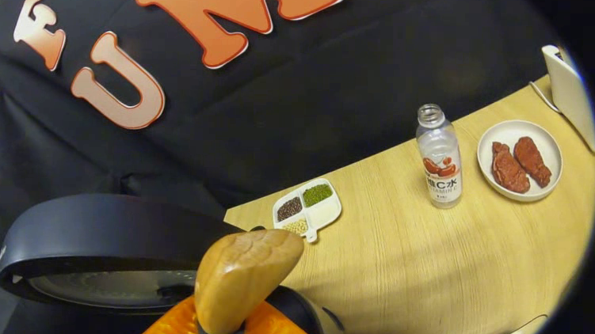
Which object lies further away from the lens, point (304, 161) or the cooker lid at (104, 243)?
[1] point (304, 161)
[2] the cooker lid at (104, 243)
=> [1]
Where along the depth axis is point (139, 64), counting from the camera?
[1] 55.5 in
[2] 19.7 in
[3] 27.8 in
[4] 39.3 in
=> [2]
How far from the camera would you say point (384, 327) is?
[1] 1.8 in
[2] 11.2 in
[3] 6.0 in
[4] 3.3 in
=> [2]
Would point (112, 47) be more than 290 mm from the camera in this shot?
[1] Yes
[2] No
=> [1]
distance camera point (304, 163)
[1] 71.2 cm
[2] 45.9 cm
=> [1]
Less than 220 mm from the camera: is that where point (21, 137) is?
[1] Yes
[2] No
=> [2]
